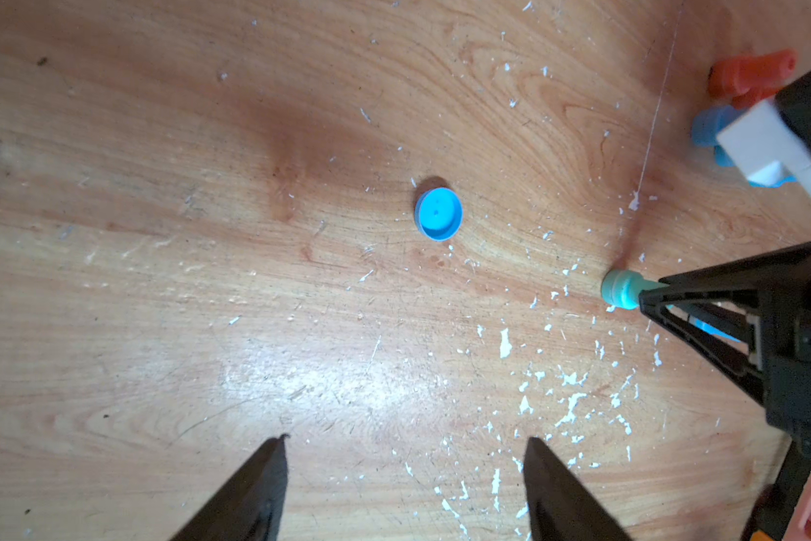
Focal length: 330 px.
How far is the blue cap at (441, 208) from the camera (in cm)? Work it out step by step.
Real size ≈ 2.7 cm
Endpoints: (425, 235), (452, 191)
Size in the image = √((452 − 425)² + (235 − 191)²) = 52 px
Depth = focal length × real size / size in the image = 330 × 2.7 / 52 = 17.1 cm
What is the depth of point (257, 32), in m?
0.14
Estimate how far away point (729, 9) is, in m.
0.24
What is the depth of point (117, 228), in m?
0.13
